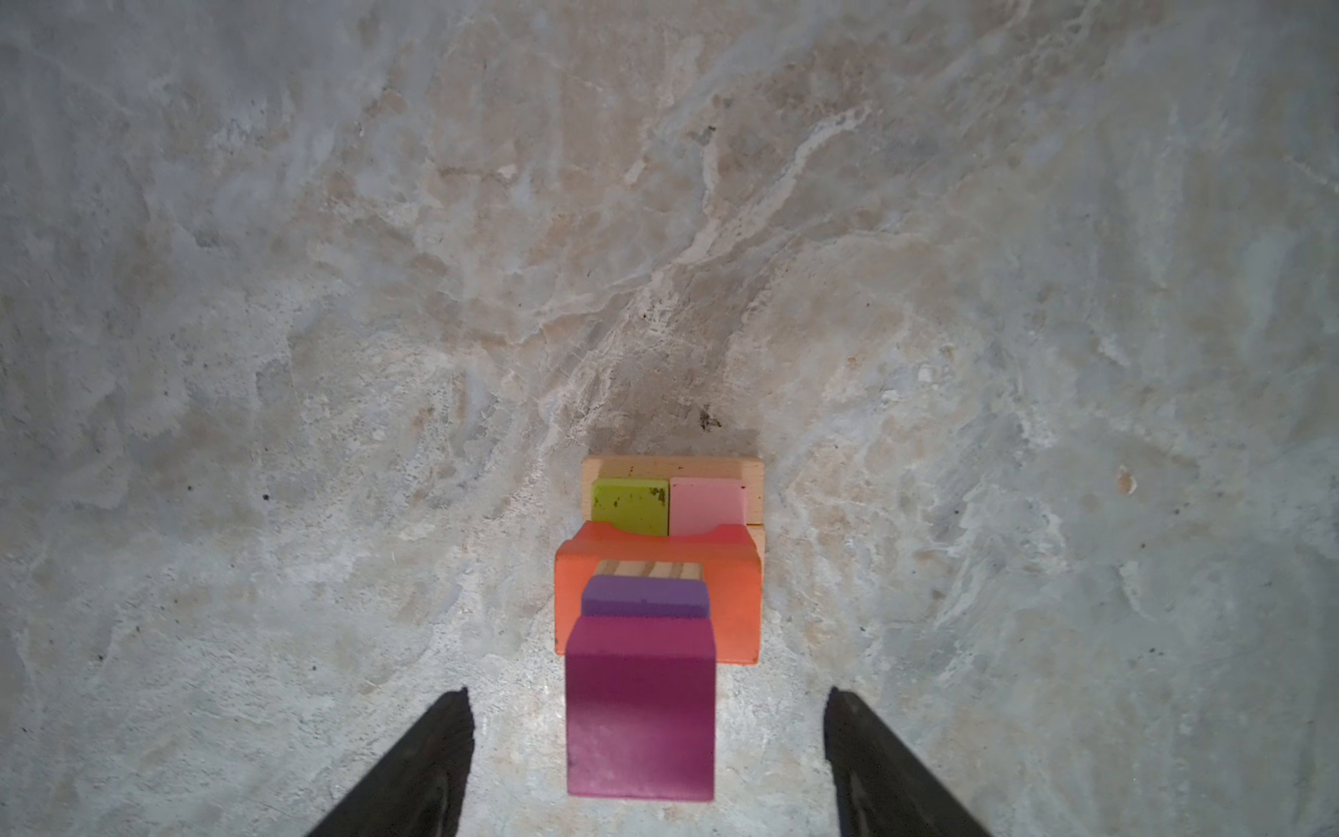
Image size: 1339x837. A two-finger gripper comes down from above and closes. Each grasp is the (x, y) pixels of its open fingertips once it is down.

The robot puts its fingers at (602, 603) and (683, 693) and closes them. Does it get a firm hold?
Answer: No

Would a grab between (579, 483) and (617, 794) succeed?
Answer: Yes

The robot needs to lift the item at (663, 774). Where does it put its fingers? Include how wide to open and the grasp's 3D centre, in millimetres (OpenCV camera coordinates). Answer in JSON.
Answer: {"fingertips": [[523, 529], [792, 661]], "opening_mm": 79, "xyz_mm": [3, 36, 126]}

